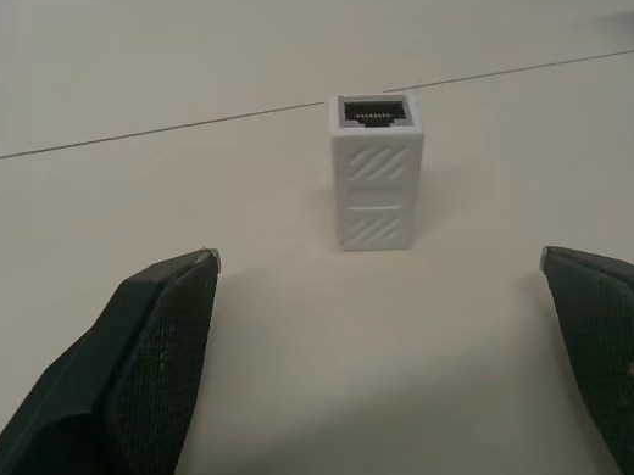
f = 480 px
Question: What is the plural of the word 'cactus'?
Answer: The plural of 'cactus' is 'cacti', though 'cactuses' is also accepted.

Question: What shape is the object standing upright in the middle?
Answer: A tall rectangular block

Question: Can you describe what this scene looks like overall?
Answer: A small white connector with a socket in its top end stands upright on a pale, smooth surface. Two dark, textured gripper fingers reach in from the lower left and right, with the connector beyond the gap between them. A thin dark line runs across the surface behind it.

Question: Guess how far point x=273, y=327 is from the lens. [cm]
Answer: Around 10.6 centimeters

Question: Give me the range from the camera to the white coupler at x=376, y=174. [cm]
Answer: Around 10.4 centimeters

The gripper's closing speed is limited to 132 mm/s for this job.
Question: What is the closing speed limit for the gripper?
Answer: The closing speed limit is 132 mm/s.

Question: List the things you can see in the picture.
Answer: A white connector, two dark gripper fingers and a pale surface with a thin line across it.

